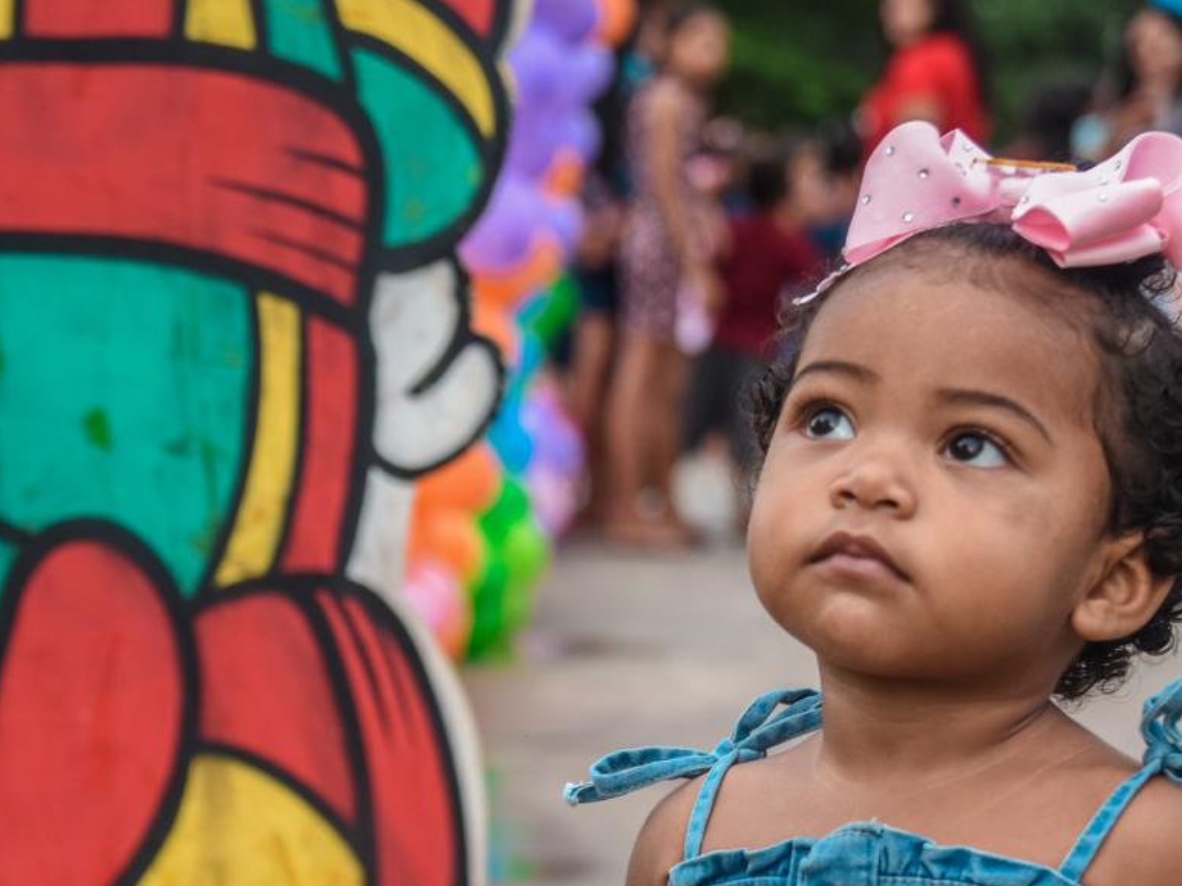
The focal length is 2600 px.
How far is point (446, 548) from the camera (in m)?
6.67
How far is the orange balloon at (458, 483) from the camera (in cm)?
665.6
